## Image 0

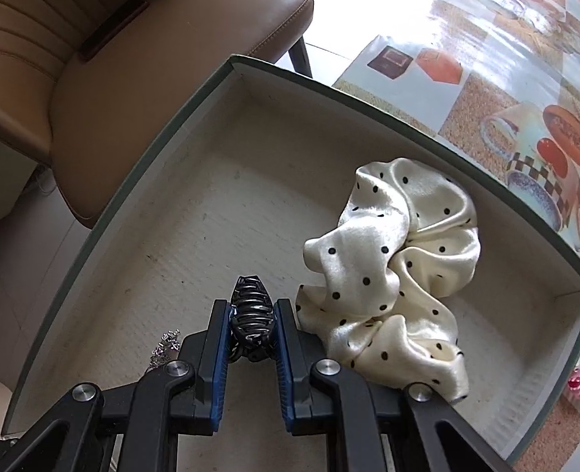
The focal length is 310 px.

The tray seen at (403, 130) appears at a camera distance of 11.1 cm.
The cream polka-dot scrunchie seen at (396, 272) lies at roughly 9.2 cm from the camera.
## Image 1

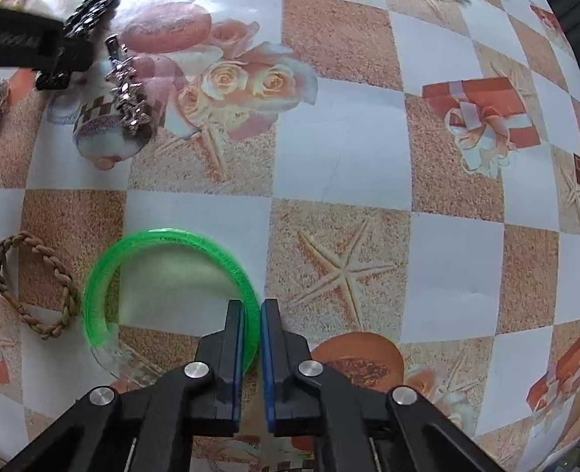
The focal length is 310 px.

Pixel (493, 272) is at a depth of 14.2 cm.
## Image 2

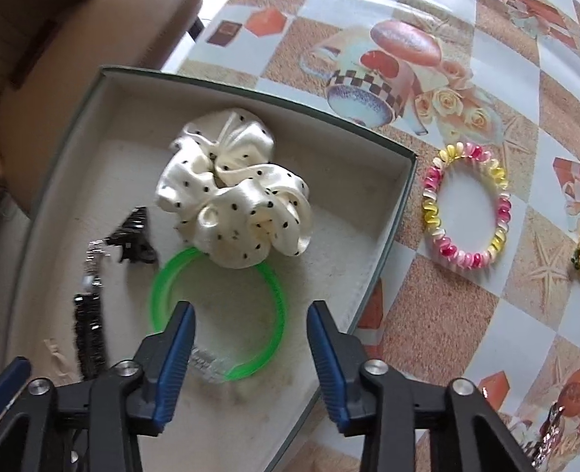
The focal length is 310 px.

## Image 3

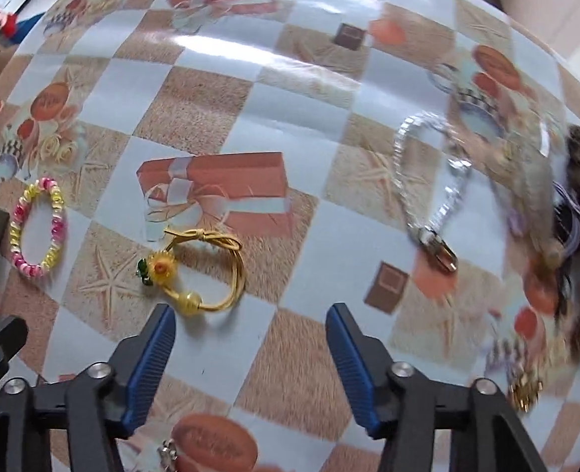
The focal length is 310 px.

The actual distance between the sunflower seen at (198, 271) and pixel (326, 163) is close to 9.7 cm.
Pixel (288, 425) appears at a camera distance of 15.1 cm.
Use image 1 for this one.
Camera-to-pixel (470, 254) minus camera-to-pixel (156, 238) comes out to 2.1 cm.
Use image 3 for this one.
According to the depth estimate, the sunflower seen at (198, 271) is 16.6 cm from the camera.
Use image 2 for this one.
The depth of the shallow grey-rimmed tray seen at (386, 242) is 13.4 cm.
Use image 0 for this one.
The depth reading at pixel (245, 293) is 12.0 cm.
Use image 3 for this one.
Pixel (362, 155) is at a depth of 17.8 cm.
